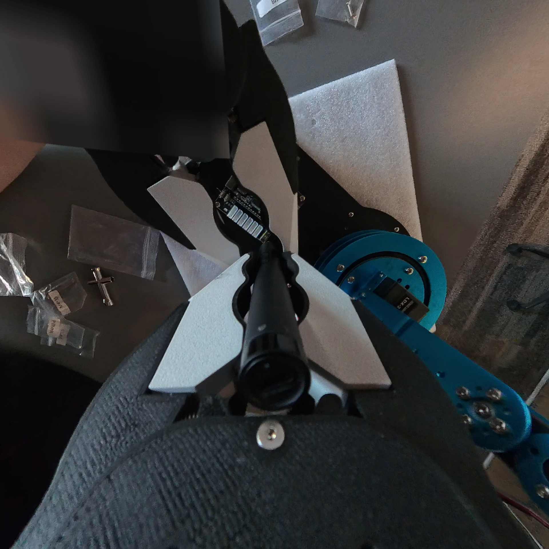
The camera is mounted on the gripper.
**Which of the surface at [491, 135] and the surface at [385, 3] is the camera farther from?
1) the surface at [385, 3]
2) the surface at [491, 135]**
2

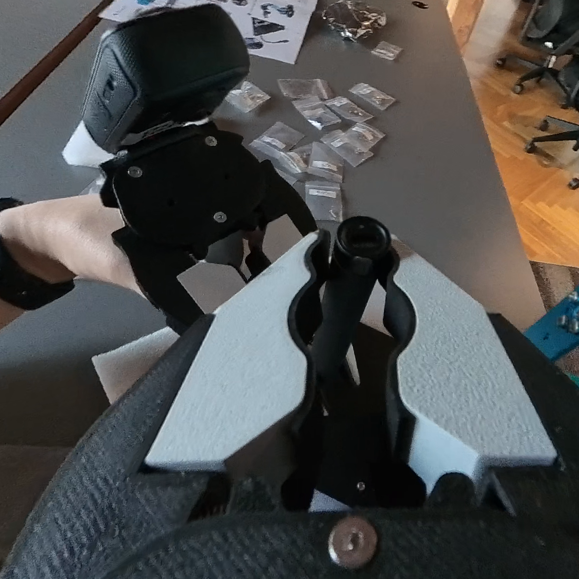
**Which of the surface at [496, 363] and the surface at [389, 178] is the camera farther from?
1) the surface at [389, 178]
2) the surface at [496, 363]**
1

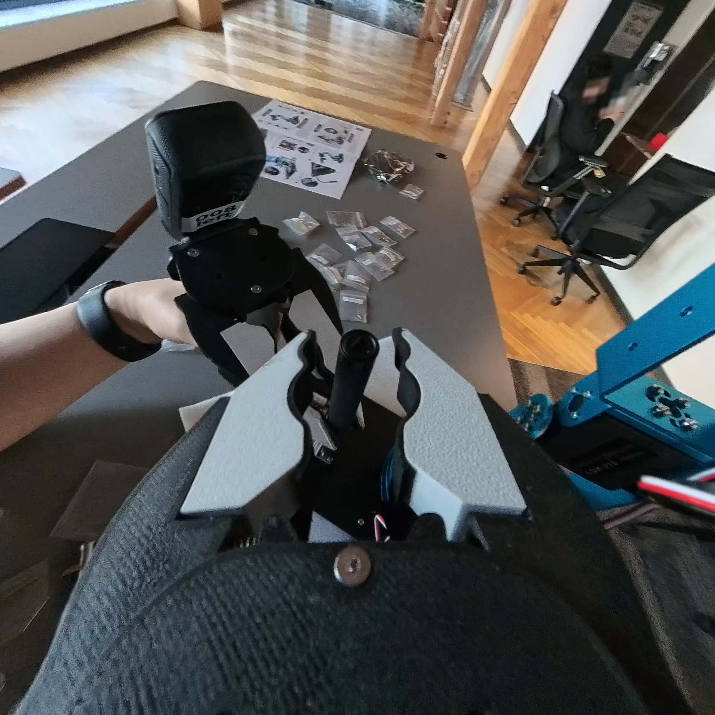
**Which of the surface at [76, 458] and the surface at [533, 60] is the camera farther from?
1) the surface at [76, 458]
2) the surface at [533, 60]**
2

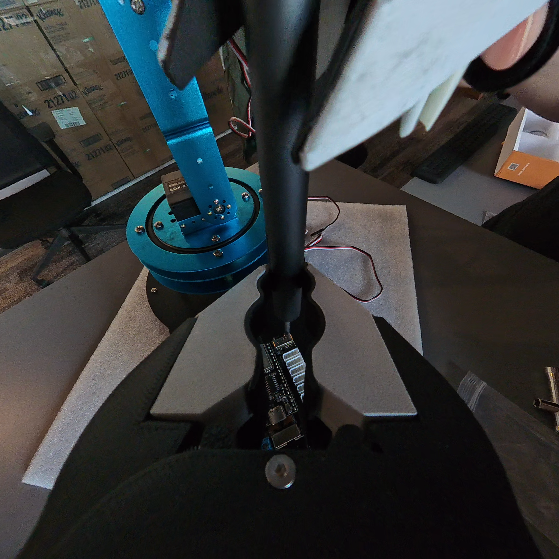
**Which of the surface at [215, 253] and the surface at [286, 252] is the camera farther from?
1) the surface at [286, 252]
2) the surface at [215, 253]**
2

